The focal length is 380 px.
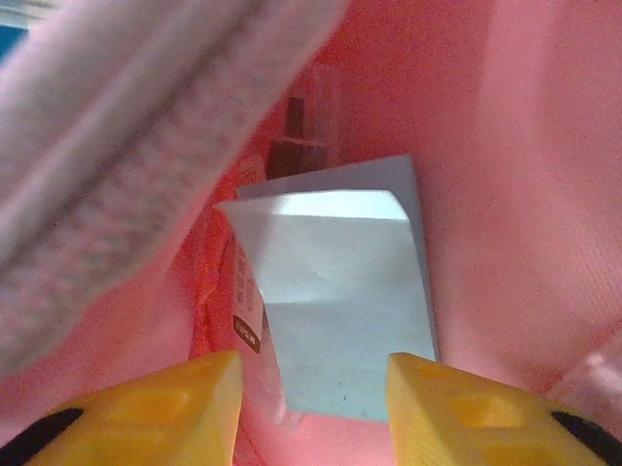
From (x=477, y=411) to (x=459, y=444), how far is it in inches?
0.75

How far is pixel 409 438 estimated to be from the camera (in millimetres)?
75

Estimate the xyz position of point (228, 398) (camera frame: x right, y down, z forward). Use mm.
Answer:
(-17, 35, 81)

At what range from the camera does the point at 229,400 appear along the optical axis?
8.2 centimetres

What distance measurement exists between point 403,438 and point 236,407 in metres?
0.04

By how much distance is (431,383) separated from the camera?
2.90 inches

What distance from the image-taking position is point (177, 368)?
8.0 centimetres

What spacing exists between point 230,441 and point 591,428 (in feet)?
0.22

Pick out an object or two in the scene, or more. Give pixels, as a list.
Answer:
- pale blue sheet [340, 301]

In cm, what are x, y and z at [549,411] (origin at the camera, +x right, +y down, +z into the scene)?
(4.1, 3.0, 6.4)

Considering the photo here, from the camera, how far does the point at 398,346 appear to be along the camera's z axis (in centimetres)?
10.9

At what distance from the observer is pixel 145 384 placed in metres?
0.07

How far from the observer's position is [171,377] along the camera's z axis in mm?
76

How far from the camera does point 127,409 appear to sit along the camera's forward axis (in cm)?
6.7
